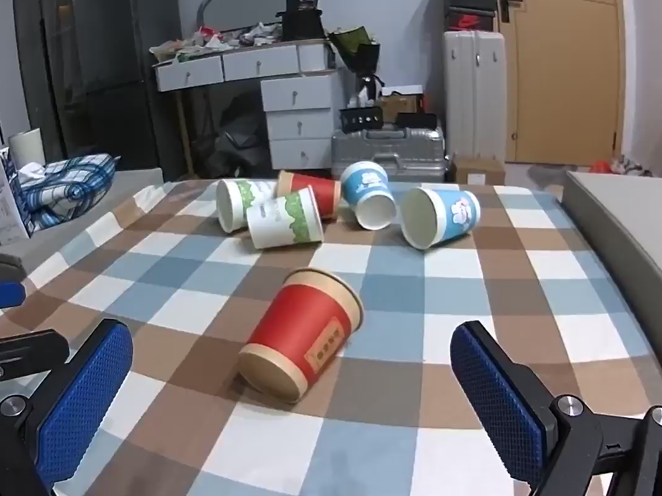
grip width for the red paper cup at pixel (x=314, y=311) (cm): 5.5
range the plaid cloth at pixel (x=77, y=182) to the red paper cup at pixel (x=314, y=311) (cm): 42.3
the plaid cloth at pixel (x=77, y=182) depth from viewpoint (cm): 49.4
